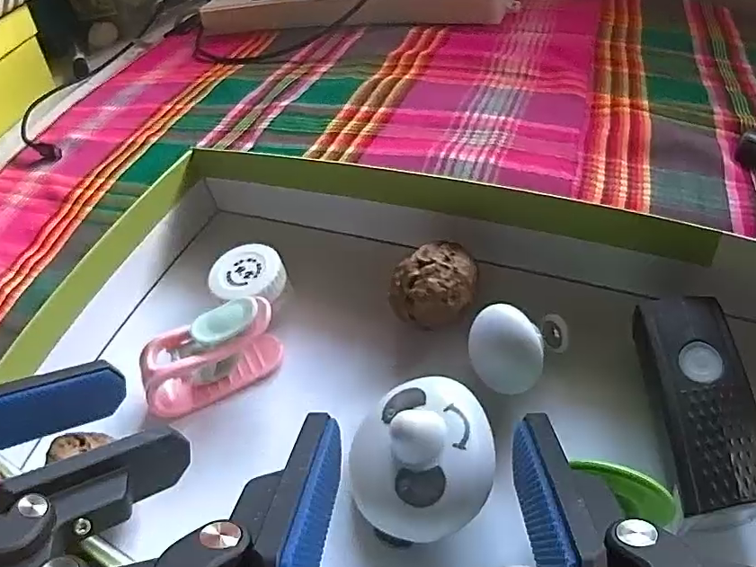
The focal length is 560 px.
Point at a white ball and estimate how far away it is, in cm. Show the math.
Position in the image: (505, 348)
Edge pixels: (474, 320), (537, 379)
Apparent span = √((537 − 474)² + (379 − 320)²) = 86 px
Actual span ≈ 2.4 cm
Depth = focal length × actual span / apparent span = 560 × 2.4 / 86 = 15.6 cm
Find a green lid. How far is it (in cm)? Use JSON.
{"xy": [632, 486], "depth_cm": 10.8}
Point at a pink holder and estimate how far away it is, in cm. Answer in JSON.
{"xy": [210, 358], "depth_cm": 15.9}
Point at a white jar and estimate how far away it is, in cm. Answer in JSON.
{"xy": [244, 272], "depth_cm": 18.1}
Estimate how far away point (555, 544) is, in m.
0.082
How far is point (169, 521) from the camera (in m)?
0.143
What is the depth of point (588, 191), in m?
0.219
